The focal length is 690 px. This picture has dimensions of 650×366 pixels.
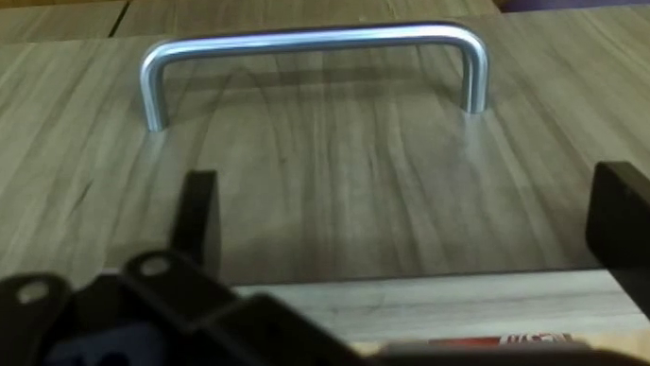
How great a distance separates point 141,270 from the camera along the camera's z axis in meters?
0.113

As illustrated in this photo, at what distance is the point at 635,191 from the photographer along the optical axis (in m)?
0.147

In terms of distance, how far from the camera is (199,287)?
0.110 m

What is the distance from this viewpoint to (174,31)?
2.469ft

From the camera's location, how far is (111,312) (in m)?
0.113

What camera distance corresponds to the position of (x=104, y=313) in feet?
0.369

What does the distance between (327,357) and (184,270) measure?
1.38 inches

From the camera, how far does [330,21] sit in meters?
0.764

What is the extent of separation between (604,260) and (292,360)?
99mm

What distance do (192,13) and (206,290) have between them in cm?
74.9

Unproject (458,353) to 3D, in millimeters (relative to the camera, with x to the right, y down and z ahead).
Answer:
(18, 24, 101)

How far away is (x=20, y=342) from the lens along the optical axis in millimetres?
96

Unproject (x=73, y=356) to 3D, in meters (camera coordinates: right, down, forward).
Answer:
(-0.039, 0.027, 0.108)

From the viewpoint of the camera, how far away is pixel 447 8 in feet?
2.593

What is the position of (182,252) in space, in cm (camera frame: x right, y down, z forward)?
(-2.6, 1.2, 12.5)
